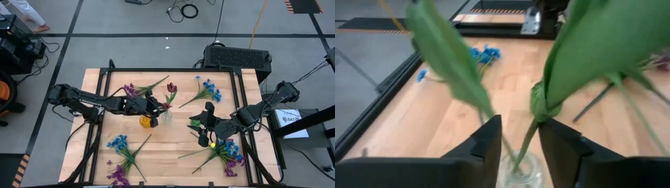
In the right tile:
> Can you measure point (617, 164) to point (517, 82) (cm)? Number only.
38.7
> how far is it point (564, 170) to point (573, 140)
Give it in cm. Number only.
1.3
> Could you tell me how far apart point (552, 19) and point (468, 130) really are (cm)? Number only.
39.6
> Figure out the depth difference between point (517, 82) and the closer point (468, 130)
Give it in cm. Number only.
7.9
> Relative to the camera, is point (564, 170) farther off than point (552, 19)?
no
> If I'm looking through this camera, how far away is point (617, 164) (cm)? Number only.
4.1
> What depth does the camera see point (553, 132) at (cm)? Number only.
7.9
